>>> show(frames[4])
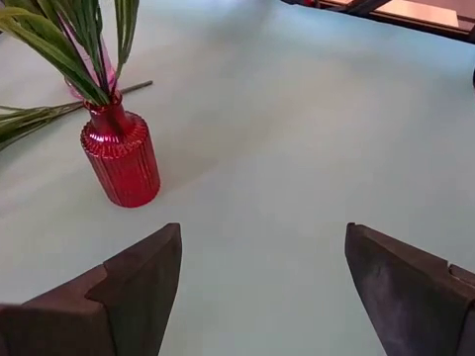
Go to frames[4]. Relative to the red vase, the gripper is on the right.
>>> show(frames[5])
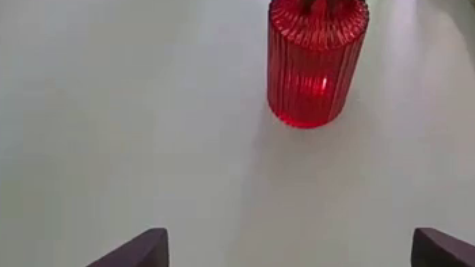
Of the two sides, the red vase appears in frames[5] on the right.
